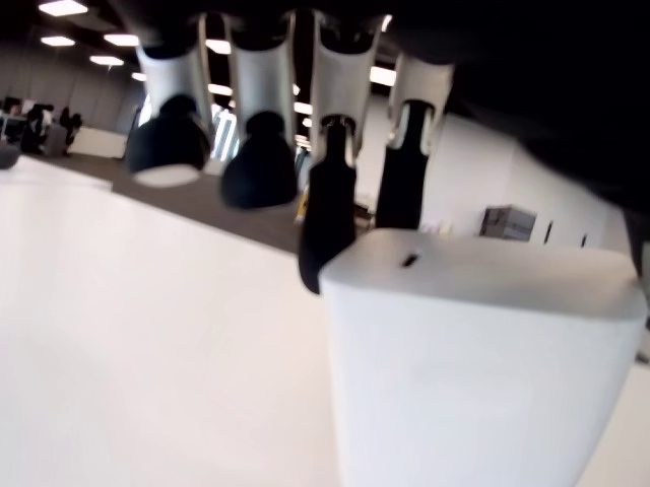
Given point <159, 275> and point <282, 412>, the farther one from the lens is point <159, 275>.
Given point <54, 472> and point <93, 426>, the farther one from the lens is point <93, 426>.
Given point <242, 291> and point <27, 365>, the farther one from the lens is point <242, 291>.
Point <54, 472> and point <129, 410> sit about six centimetres from each other.
The estimated distance from point <27, 365> to point <282, 412> is twelve centimetres.
In the real scene, point <159, 275> and point <93, 426> are separated by twenty-one centimetres, point to point.
Along the camera's viewing axis, point <129, 410> is fifteen centimetres out.
